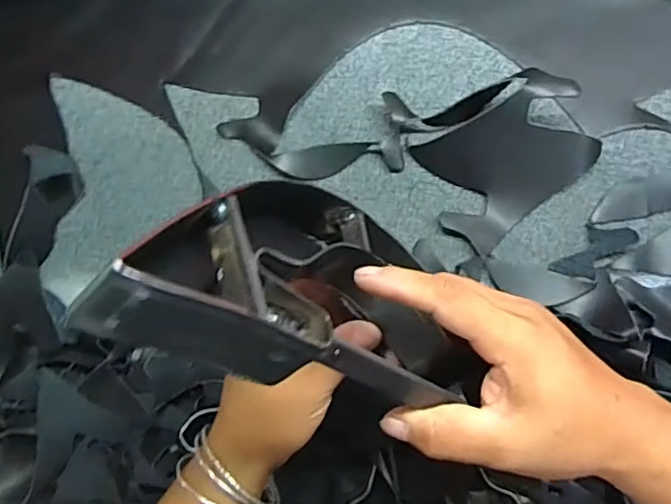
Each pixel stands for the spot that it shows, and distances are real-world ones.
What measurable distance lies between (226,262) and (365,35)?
37.1cm

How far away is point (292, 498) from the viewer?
0.46 meters

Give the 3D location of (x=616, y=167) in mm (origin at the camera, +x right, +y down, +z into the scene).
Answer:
(233, -70, 490)

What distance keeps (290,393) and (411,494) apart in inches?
7.57

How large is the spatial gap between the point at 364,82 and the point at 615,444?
36.6cm

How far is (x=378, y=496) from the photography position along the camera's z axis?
18.52 inches

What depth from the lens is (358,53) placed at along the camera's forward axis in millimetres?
530

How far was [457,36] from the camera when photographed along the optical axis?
1.723ft

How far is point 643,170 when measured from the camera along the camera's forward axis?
1.598 feet

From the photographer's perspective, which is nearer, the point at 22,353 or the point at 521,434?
the point at 521,434

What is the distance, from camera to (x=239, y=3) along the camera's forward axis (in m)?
0.55

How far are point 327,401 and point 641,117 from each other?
0.36m

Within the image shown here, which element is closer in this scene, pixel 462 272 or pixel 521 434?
pixel 521 434

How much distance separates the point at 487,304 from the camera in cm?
27.1

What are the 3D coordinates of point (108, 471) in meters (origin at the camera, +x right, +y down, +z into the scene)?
(-0.178, 0.171, 0.462)

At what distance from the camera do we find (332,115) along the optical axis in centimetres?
52.2

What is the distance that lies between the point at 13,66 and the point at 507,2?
0.45 meters

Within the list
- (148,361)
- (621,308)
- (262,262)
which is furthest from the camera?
(148,361)

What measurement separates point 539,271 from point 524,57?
0.616 ft

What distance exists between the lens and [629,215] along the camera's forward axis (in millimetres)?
484

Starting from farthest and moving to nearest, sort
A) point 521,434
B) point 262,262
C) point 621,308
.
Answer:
point 621,308
point 521,434
point 262,262

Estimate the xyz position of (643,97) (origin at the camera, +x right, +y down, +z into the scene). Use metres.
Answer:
(0.260, -0.130, 0.499)

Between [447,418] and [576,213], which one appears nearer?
[447,418]
